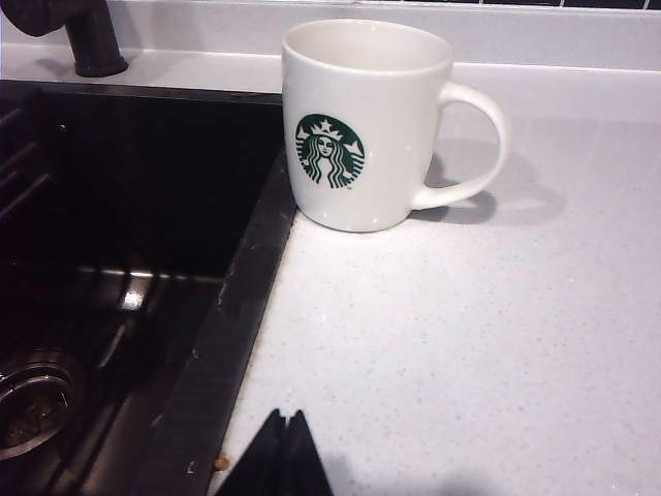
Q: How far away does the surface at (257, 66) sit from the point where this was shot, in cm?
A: Somewhere near 48.5 centimeters.
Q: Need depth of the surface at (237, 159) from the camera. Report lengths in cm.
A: Estimated at 42.5 centimeters.
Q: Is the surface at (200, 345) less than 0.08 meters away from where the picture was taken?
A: no
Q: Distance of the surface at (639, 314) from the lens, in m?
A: It's about 0.221 meters away.
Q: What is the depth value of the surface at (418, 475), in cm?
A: Roughly 16.4 centimeters from the viewpoint.
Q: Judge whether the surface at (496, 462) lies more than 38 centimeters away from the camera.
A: no
